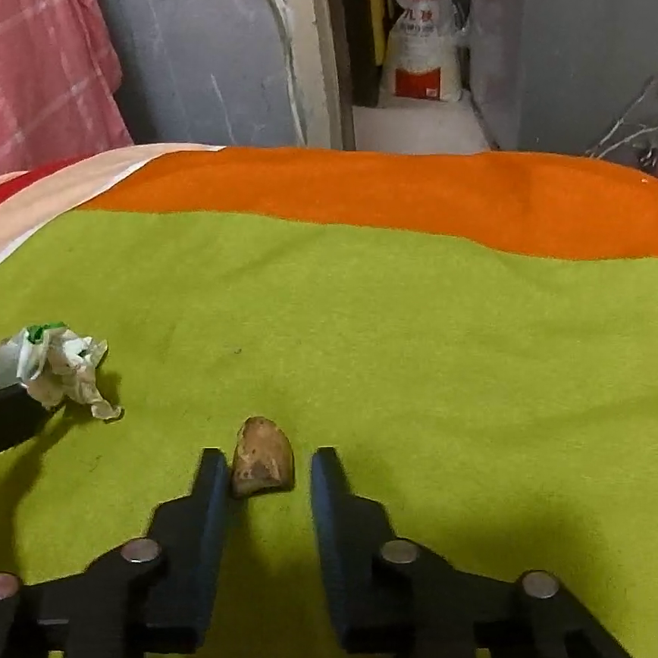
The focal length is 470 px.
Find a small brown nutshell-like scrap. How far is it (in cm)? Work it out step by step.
Position in the image: (264, 464)
Edges: (234, 457), (292, 457)
Span in pixels = 292 - 234 = 58 px
Actual span ≈ 1.5 cm
Depth = focal length * actual span / span in pixels = 470 * 1.5 / 58 = 12.2 cm
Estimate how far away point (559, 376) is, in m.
0.11
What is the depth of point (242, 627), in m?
0.10
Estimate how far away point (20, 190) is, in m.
0.26
